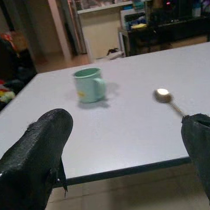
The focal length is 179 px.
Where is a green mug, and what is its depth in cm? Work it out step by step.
Position in the image: (89, 84)
Edge pixels: (76, 89), (104, 82)
Size in the image = √((104 - 76)² + (89 - 82)²) = 29 px
True size ≈ 7.2 cm
Depth = focal length · true size / size in the image = 179 · 7.2 / 29 = 44.4 cm
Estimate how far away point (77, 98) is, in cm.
51.0
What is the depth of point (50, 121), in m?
0.081
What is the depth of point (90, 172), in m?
0.270
